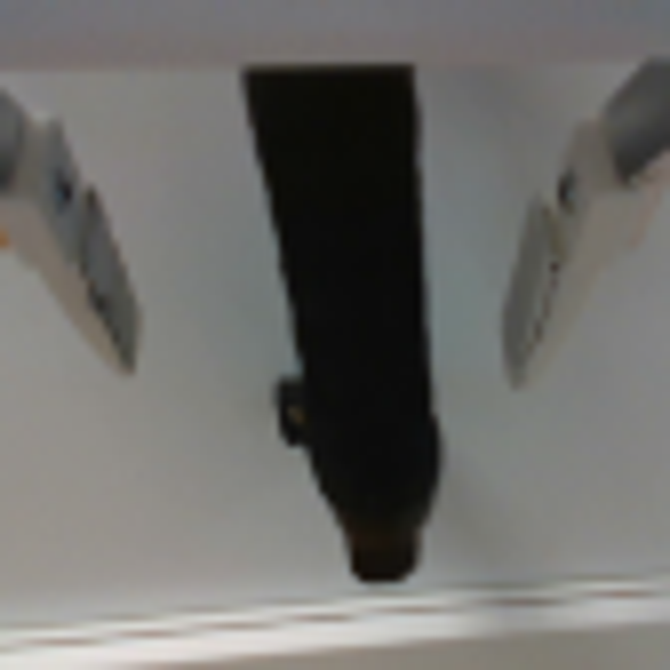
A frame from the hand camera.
From the camera's viewpoint, is the spot at pixel (586, 83) closer in than the spot at pixel (155, 442)?
Yes
From the camera's viewpoint, is the spot at pixel (227, 634) closer in than the spot at pixel (203, 338)?
No
What distance separates the spot at pixel (227, 586) from the spot at pixel (466, 394) in centimetres? Just the number.
19.1
Estimate the camera's range to the spot at pixel (466, 394). (Unit: centimetres) Just the number.
46.7
